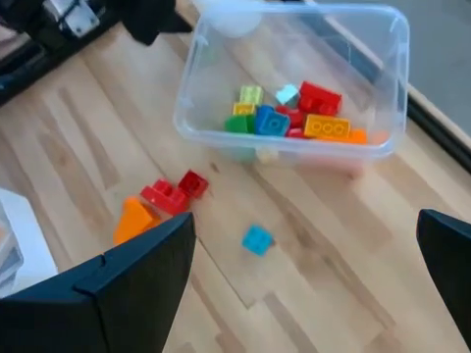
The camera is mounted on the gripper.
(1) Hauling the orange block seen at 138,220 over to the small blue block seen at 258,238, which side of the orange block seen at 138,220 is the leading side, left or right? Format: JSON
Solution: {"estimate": "right"}
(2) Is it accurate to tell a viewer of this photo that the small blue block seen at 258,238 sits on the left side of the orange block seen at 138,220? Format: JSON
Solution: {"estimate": "no"}
